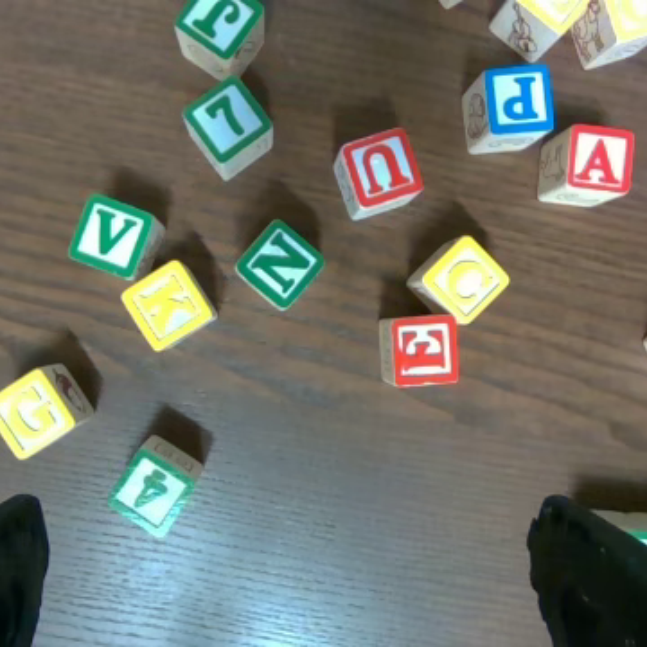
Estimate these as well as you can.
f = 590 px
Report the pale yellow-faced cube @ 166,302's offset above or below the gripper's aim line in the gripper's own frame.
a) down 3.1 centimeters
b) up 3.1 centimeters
a) down 3.1 centimeters
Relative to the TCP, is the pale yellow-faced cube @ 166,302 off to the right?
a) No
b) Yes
a) No
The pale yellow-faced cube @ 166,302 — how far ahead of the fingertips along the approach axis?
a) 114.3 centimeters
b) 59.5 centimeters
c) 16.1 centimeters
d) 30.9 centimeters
c) 16.1 centimeters
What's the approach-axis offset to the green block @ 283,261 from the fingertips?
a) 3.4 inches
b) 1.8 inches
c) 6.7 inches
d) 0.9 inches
c) 6.7 inches
